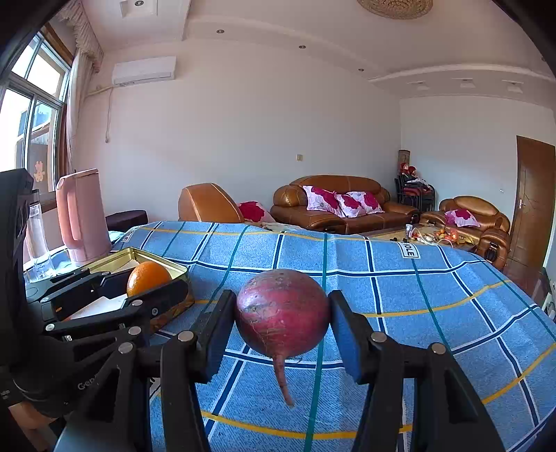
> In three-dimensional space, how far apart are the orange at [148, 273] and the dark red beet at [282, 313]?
Roughly 0.103 m
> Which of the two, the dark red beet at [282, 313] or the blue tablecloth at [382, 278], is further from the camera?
The blue tablecloth
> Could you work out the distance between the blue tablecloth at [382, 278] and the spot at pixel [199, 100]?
Roughly 2.634 m
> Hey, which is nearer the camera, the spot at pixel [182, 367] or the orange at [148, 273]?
The spot at pixel [182, 367]
